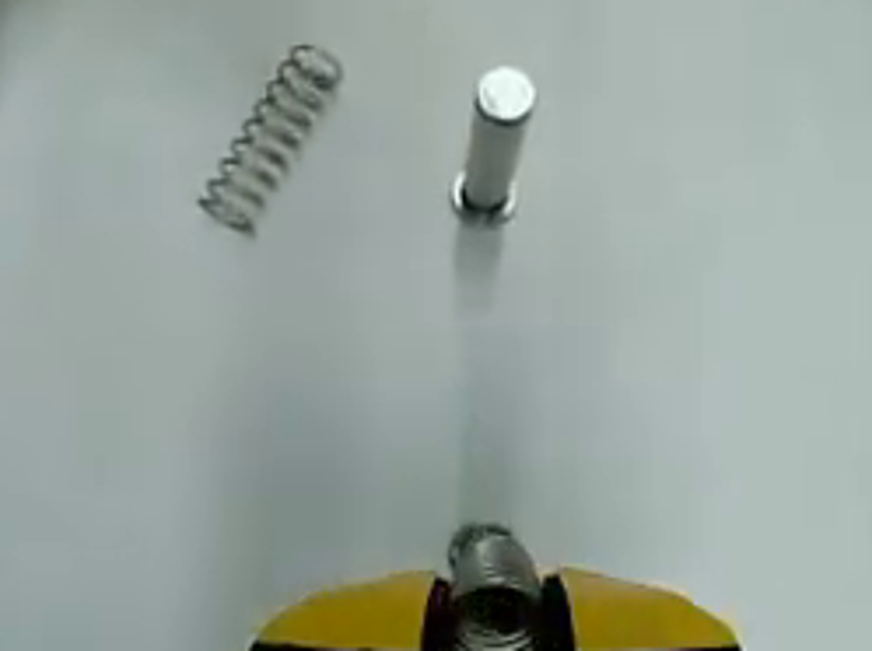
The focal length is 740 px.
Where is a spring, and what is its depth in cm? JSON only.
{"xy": [306, 78], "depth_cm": 19.3}
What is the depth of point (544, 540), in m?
0.17
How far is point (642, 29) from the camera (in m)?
0.21
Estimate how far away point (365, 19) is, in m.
0.21
